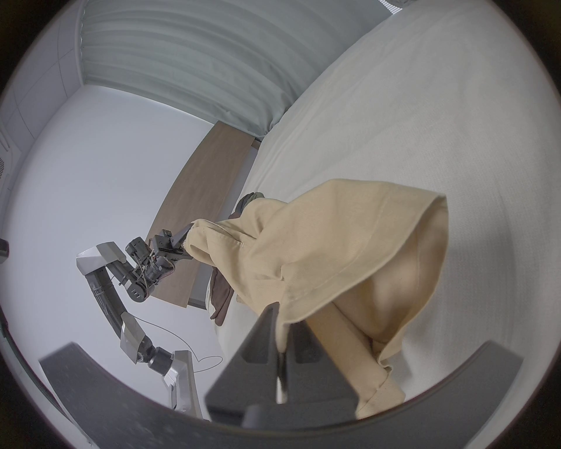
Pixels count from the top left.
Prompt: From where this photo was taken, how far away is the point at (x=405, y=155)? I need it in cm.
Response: 13.3 cm.

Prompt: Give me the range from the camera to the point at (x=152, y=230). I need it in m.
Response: 0.808 m or so.

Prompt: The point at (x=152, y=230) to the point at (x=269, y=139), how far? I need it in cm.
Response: About 102.8 cm apart.

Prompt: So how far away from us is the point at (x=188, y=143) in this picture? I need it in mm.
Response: Looks like 1073 mm.

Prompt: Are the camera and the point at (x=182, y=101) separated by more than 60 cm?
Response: Yes.

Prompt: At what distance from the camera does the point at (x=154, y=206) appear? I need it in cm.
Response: About 88.3 cm from the camera.

